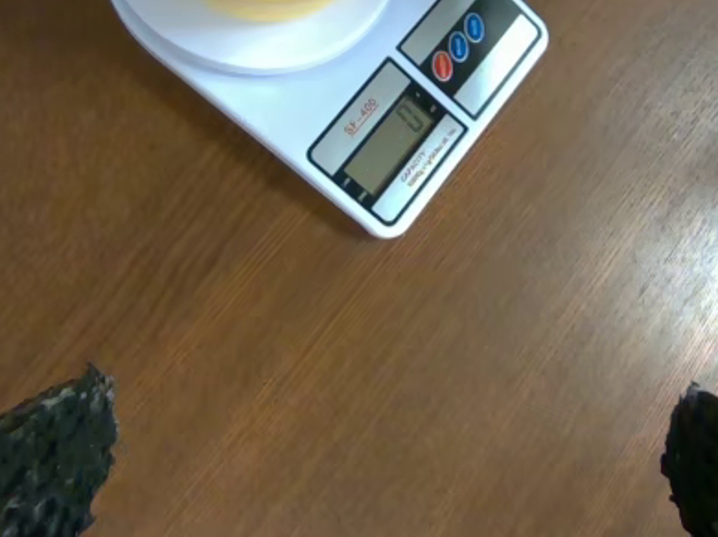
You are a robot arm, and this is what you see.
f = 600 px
How far must the end effector move forward until its tips are level with the scale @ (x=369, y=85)?
Answer:
22.5 cm
Is the target, the scale, left or right of where the fingers are?
Answer:
Left
